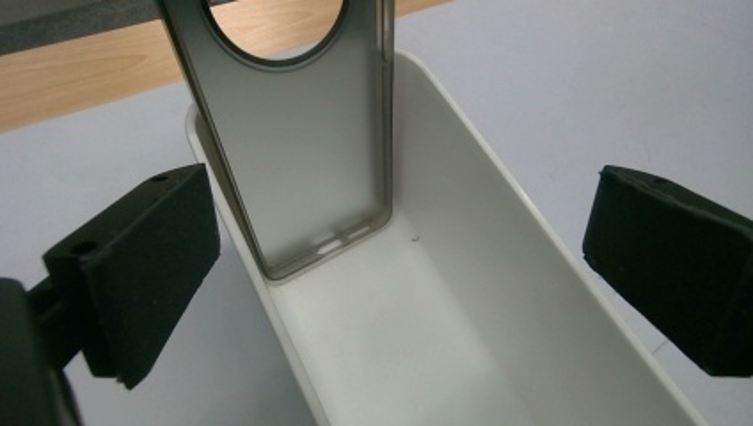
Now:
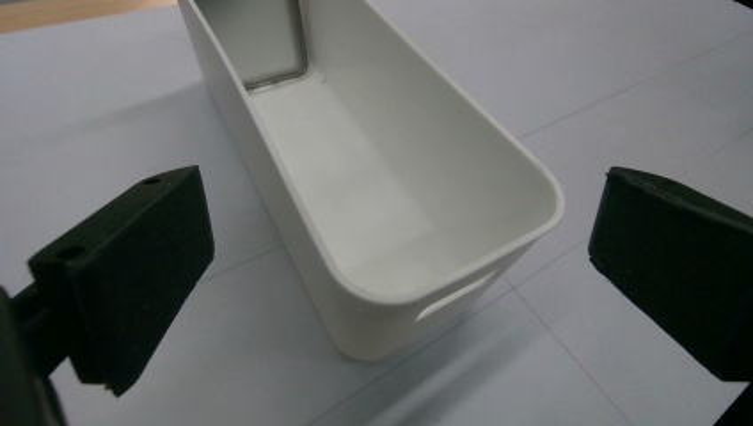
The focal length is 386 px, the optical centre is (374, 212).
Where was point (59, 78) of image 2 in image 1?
[31, 241]
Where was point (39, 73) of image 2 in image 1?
out of view
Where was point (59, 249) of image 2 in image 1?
on the gripper
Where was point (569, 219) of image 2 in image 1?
out of view
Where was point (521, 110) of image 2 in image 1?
hidden
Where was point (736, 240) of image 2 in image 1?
on the gripper
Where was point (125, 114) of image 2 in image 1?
hidden
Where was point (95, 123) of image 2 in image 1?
hidden
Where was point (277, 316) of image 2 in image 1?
out of view
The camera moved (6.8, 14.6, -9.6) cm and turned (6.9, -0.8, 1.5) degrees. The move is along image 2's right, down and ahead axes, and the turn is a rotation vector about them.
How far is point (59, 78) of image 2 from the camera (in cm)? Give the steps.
In image 1: (31, 241)
Lens distortion: small
Without the rotation = (31, 241) rotated by (-6.9, 0.8, -1.5) degrees = (36, 297)
Disparity in y = 297 - 78 = 219 px
Pixels from centre = 297 - 212 = 85 px
Depth = (focal length · move down - pixels from centre · move ahead) / disparity = (386 · 14.6 - 85 · (-9.6)) / 219 = (5635.6 - (-816)) / 219 = 6451.6 / 219 = 29.5 cm
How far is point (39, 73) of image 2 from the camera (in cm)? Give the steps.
In image 1: out of view, so can't triangulate
Estimated depth ≈ 29.5 cm
